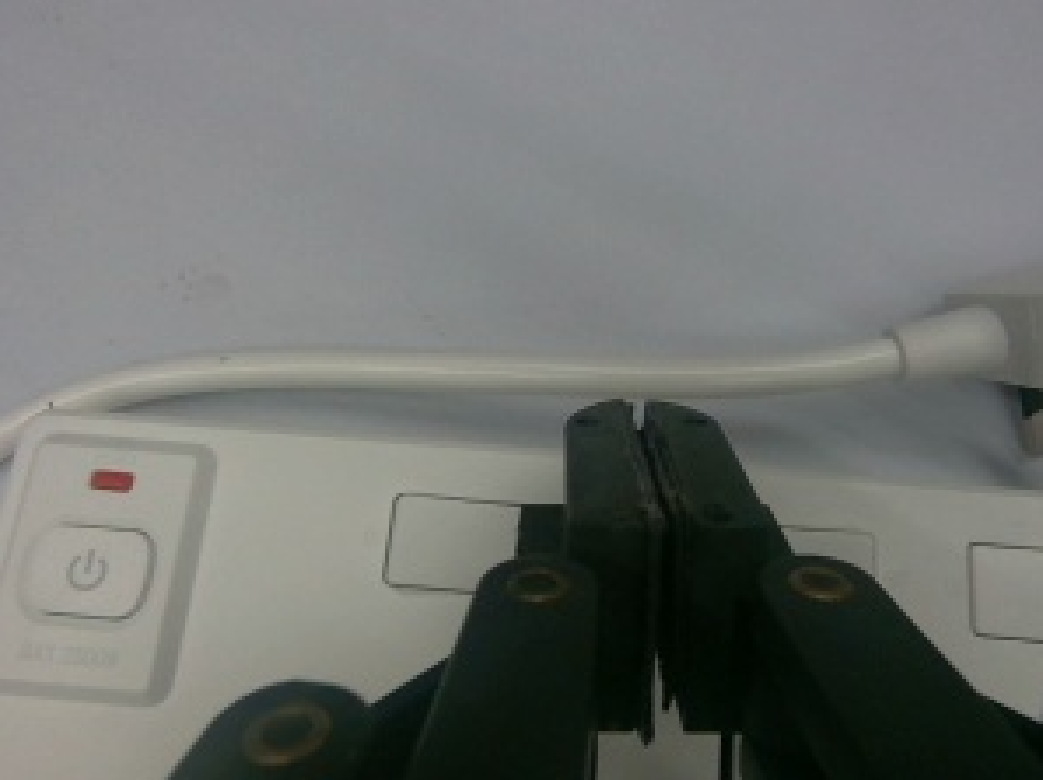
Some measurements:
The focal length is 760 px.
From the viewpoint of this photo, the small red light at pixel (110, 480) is 117 millimetres away.
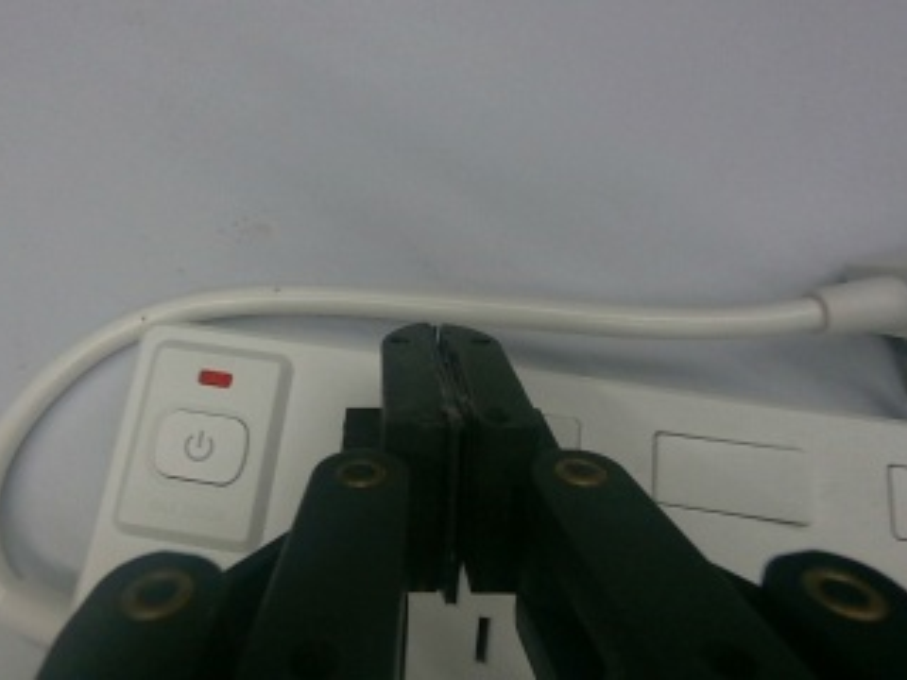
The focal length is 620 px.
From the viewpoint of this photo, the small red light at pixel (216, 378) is 125 millimetres away.
